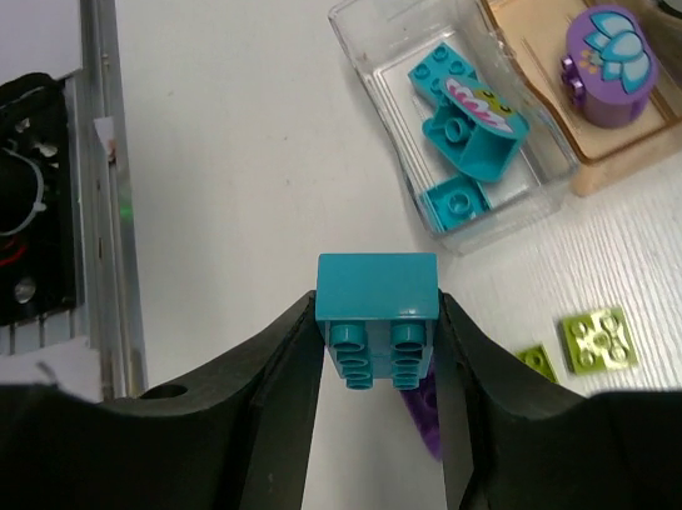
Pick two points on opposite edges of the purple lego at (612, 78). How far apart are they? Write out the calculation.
Actual span ≈ 6.8 cm
Endpoints: (579, 16), (634, 119)
Span in the image = √((634 − 579)² + (119 − 16)²) = 117 px
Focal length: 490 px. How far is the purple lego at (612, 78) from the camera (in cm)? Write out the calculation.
Depth = focal length × actual span ÷ span in the image = 490 × 6.8 ÷ 117 = 28.5 cm
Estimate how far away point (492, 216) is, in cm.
24.5
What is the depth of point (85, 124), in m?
0.419
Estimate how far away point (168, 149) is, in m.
0.388
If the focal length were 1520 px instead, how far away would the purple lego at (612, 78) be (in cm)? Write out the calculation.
Depth = focal length × actual span ÷ span in the image = 1520 × 6.8 ÷ 117 = 88.3 cm
